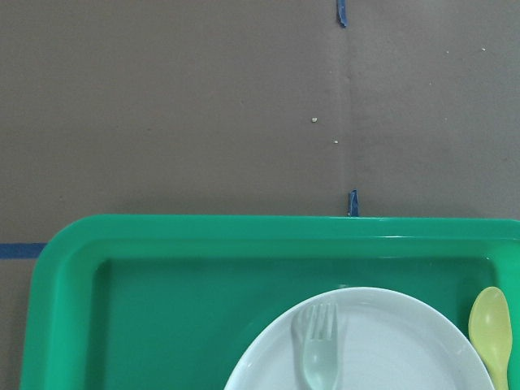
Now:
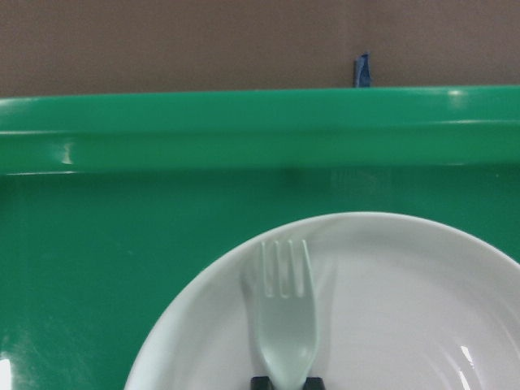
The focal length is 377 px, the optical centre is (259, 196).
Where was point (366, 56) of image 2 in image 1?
[355, 191]
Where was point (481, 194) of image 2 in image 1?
[424, 277]
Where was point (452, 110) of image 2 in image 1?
[410, 231]
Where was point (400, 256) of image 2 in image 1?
[381, 315]
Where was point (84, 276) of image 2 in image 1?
[175, 329]
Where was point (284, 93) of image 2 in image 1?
[321, 217]
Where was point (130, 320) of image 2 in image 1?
[206, 361]
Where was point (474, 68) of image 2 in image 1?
[416, 201]
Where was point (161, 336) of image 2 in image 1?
[240, 368]
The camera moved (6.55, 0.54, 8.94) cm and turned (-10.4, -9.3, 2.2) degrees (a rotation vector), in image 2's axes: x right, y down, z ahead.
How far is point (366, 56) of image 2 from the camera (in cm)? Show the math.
Same point in image 1: (355, 191)
Lens distortion: small
Corrected for the turn = (355, 191) rotated by (10.4, 9.3, -2.2) degrees = (425, 114)
Shift in x = 425 - 366 = 59 px
Pixels from centre = 425 - 259 = 166 px
Depth = (focal length * move right - pixels from centre * move ahead) / shift = (377 * 6.55 - 166 * 8.94) / 59 = (2469.35 - 1484.04) / 59 = 985.31 / 59 = 16.7 cm
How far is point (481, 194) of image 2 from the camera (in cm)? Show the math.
Same point in image 1: (424, 277)
Lens distortion: small
Corrected for the turn = (424, 277) rotated by (10.4, 9.3, -2.2) degrees = (501, 203)
Shift in x = 501 - 481 = 20 px
Pixels from centre = 501 - 259 = 242 px
Depth = (focal length * move right - pixels from centre * move ahead) / shift = (377 * 6.55 - 242 * 8.94) / 20 = (2469.35 - 2163.48) / 20 = 305.87 / 20 = 15.3 cm
